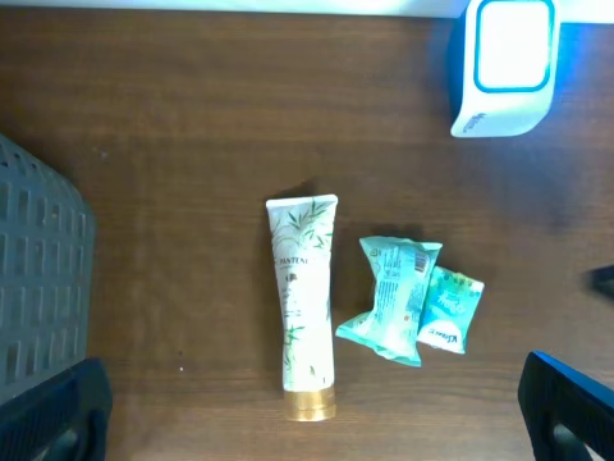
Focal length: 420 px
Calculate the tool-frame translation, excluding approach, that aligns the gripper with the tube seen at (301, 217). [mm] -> The gripper should go 18 mm left and 97 mm down.
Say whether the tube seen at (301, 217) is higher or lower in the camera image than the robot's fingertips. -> The tube seen at (301, 217) is higher in the camera image.
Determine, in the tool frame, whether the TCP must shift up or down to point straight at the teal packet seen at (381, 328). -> Go down.
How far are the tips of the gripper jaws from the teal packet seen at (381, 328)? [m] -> 0.298 m.
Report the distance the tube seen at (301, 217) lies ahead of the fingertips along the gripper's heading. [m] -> 0.306 m from the fingertips.
